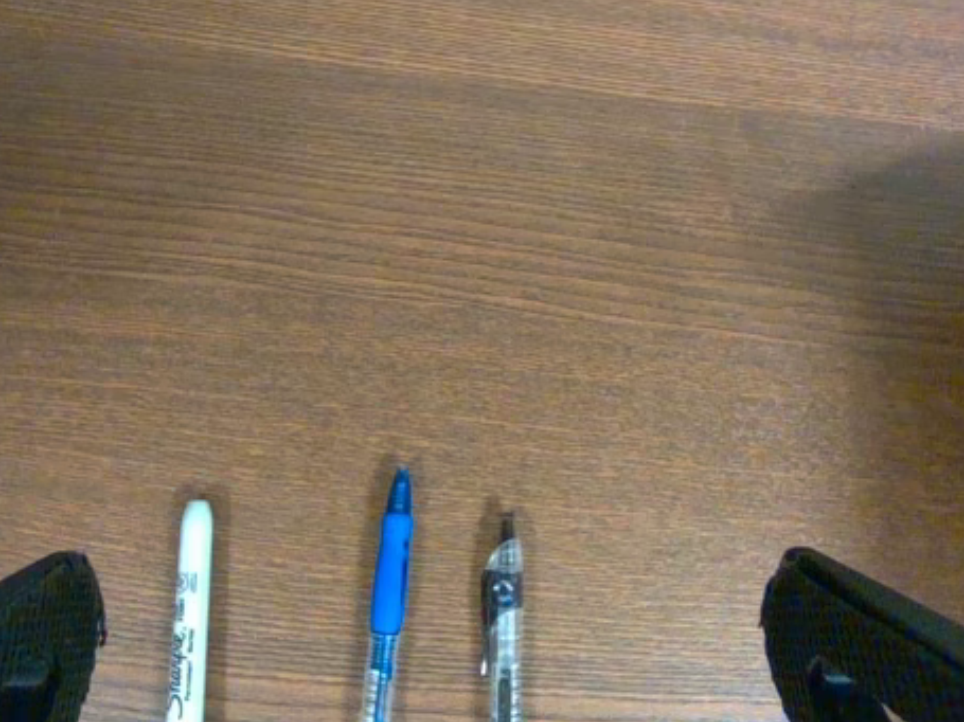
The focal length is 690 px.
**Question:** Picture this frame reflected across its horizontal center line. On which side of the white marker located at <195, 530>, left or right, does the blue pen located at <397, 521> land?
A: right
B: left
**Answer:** A

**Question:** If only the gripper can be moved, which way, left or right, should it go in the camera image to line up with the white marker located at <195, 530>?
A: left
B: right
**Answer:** A

